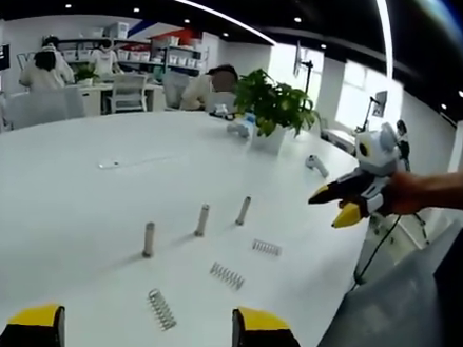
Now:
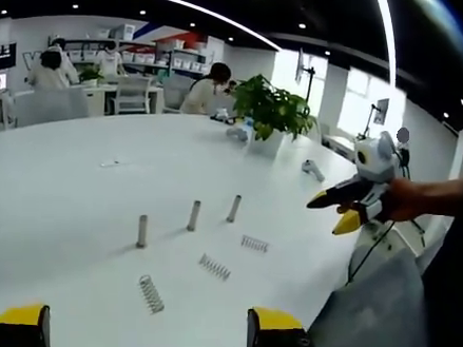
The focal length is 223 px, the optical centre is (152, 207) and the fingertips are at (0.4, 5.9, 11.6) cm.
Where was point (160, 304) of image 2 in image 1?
[172, 319]
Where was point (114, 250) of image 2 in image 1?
[118, 260]
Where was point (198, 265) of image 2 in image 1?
[210, 274]
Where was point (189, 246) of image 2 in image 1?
[198, 253]
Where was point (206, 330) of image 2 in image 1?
[221, 345]
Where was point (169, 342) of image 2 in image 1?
out of view
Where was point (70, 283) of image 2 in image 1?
[73, 298]
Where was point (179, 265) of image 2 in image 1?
[190, 275]
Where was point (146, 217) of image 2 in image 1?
[152, 225]
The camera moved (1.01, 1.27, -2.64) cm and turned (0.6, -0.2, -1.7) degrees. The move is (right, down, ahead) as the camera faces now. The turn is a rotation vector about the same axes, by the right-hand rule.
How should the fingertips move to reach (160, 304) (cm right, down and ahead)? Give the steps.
In image 1: (172, 319)
Lens distortion: too large to triangulate
Depth ≈ 27.2 cm
Right of the camera ≈ 1.1 cm
Down from the camera ≈ 12.6 cm
From the fingertips = (right, down, depth) - fingertips = (1.1, 12.6, 27.2) - (0.4, 5.9, 11.6) = (0.7, 6.7, 15.6) cm
Would closing now pinch that exact spot? no
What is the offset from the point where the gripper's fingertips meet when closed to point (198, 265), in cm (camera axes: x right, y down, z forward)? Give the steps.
In image 1: (210, 274)
Lens distortion: too large to triangulate
Depth ≈ 33.5 cm
Right of the camera ≈ 7.2 cm
Down from the camera ≈ 8.9 cm
From the fingertips = (right, down, depth) - fingertips = (7.2, 8.9, 33.5) - (0.4, 5.9, 11.6) = (6.8, 3.0, 21.9) cm
Would closing now pinch that exact spot? no
